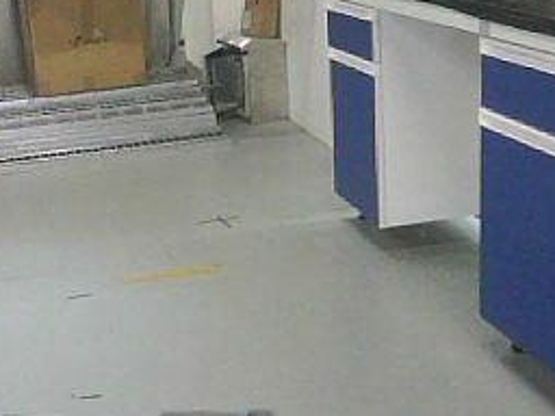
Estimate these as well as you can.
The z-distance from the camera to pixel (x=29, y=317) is 104.9 inches.
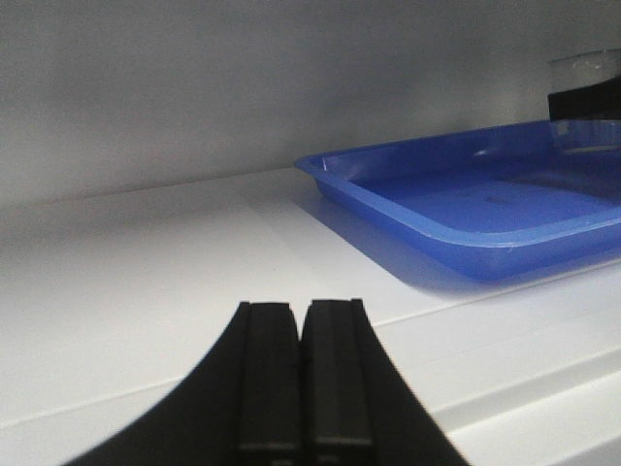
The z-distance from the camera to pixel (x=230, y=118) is 20.8 inches.
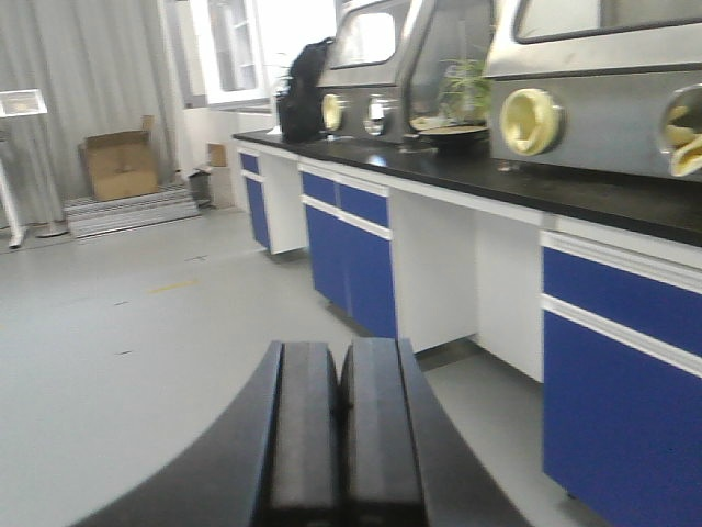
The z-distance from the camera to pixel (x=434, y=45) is 74.8 inches.
